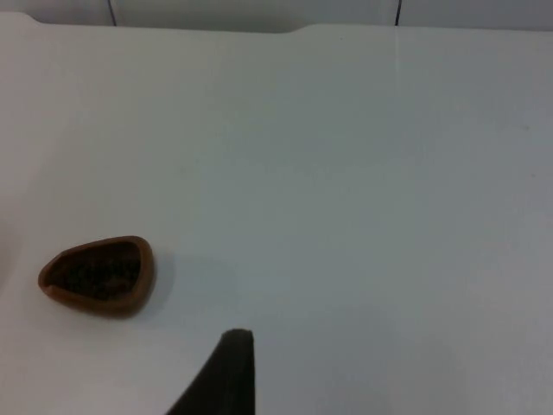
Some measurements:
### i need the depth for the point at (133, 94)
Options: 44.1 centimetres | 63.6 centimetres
63.6 centimetres

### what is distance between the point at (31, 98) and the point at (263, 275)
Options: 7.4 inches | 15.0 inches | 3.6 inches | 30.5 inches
15.0 inches

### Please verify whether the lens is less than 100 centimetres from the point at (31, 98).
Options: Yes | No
Yes

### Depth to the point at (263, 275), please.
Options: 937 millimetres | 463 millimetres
463 millimetres

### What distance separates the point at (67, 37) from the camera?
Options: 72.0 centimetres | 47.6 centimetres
72.0 centimetres

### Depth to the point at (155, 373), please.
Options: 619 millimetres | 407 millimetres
407 millimetres

